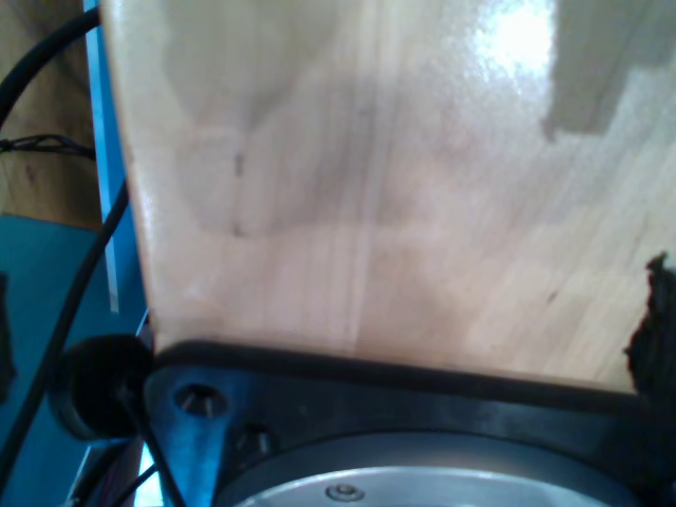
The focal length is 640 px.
distance camera the pale wooden tabletop @ (380, 180)
Measure in centimetres. Digits only. 10.9
What's the difference between how far the dark bracket @ (318, 401) is and how far the surface at (134, 72) is from the camera, in centimetres? Digits only. 4.0
I'm wondering how far the dark bracket @ (318, 401) is from the surface at (670, 295). Measure in centimetres. Digits only. 7.4
What's the depth of the surface at (670, 295) in this frame, in centimetres? Digits only. 12.6
Tell me how far into the scene the surface at (571, 394) sits, measured from the camera. Measure in centimetres. Digits only. 13.8
Check whether the distance from the camera to the surface at (345, 418) exceeds 6.4 centimetres. Yes
How far away does the surface at (163, 161) sit from the point where this was shot, in centimetres? Digits only. 11.0
